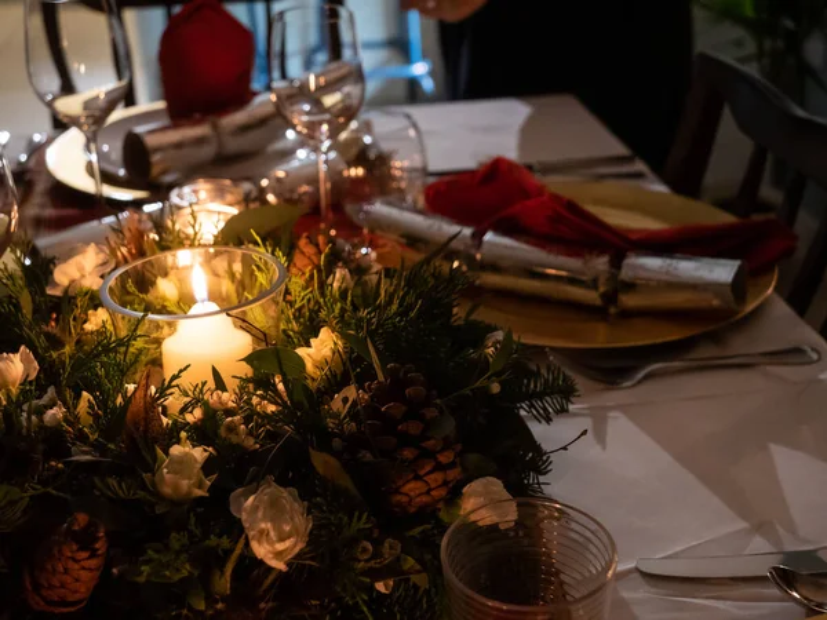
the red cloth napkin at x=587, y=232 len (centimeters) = 32
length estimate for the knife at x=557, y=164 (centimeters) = 22
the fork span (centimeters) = 21
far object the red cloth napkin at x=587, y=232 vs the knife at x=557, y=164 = knife
